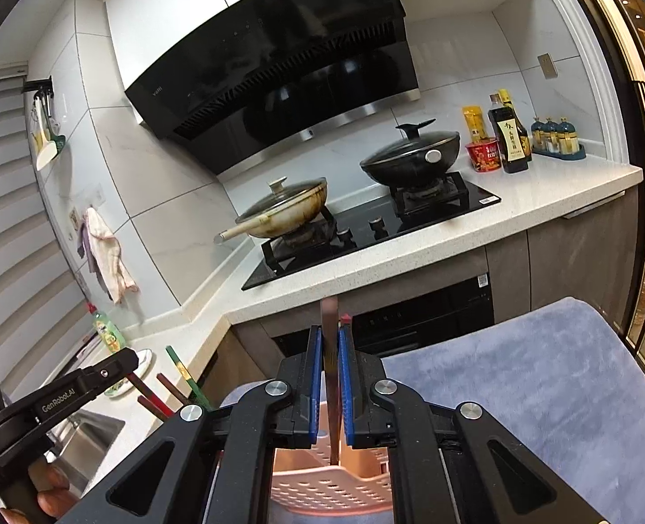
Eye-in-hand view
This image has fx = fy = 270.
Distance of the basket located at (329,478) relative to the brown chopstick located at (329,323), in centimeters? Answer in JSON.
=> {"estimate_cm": 13.9}
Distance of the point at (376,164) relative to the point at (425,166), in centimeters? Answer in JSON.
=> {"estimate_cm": 13.3}
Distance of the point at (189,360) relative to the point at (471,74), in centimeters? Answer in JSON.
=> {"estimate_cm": 136.3}
